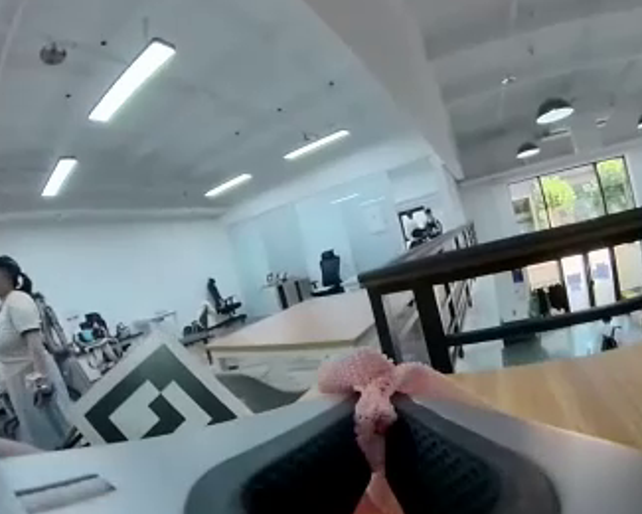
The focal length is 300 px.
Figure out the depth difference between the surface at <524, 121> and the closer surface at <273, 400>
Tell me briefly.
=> Looks like 464 cm.
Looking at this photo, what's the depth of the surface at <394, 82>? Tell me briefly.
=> Close to 206 cm.
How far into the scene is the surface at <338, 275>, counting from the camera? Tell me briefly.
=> Roughly 610 cm from the viewpoint.
